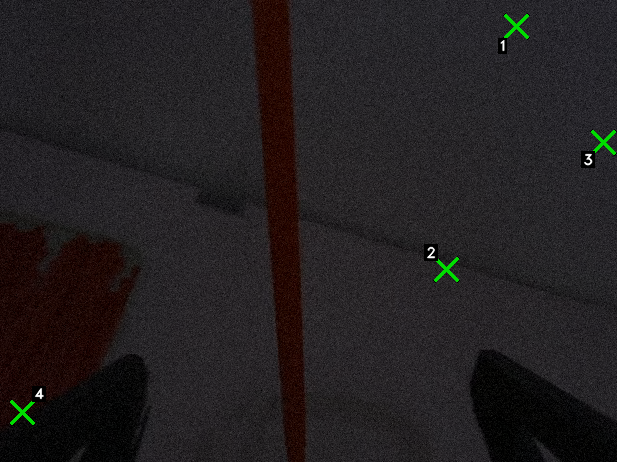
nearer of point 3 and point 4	point 4
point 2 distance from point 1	35.3cm
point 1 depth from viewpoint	39.2cm
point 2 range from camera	61.3cm
